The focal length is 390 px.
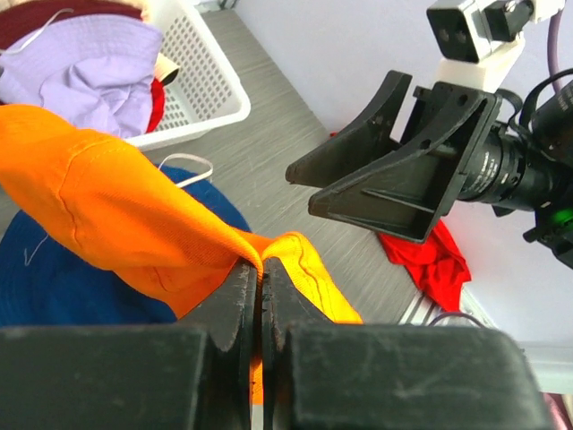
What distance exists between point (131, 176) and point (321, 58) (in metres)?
0.739

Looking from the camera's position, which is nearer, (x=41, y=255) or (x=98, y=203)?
(x=98, y=203)

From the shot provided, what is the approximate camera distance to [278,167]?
2.327ft

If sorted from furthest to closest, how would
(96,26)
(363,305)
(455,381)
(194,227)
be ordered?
(363,305), (96,26), (194,227), (455,381)

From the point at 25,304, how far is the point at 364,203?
249 mm

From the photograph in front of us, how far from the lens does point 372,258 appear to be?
75.0 centimetres

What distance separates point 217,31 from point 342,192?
0.656m

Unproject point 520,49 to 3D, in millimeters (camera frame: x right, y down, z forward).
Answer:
(152, -107, 259)

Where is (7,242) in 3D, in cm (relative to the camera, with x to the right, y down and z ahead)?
(-21.9, 2.1, 28.8)

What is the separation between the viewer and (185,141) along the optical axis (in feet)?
2.013

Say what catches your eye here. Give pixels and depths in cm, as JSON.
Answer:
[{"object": "pinched orange hat", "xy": [106, 210], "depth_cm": 13.1}, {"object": "white basket", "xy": [206, 85], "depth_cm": 60.8}, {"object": "blue hat", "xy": [54, 282], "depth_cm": 23.9}]

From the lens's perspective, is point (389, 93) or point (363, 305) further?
point (363, 305)

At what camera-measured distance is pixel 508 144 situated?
0.286 m

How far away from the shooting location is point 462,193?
0.951ft

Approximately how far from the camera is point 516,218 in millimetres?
738

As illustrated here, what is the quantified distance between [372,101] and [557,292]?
2.228 ft

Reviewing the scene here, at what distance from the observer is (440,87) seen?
10.72 inches

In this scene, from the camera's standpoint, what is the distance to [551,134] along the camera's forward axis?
0.904 ft
